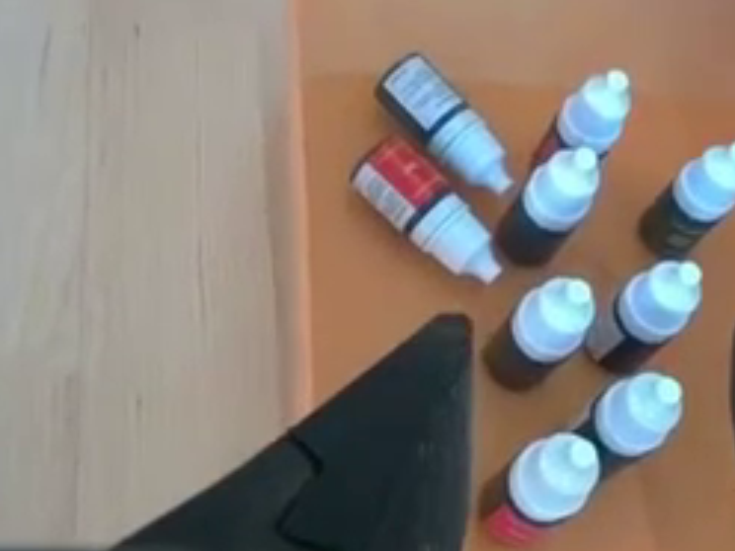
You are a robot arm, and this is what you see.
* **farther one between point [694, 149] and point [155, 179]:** Point [694, 149].
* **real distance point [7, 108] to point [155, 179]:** 4.3 cm.
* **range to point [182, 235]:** 26.4 cm.
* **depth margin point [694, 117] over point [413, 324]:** 5.2 cm.
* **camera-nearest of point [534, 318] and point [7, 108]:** Point [534, 318].
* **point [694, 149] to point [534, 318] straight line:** 11.7 cm.
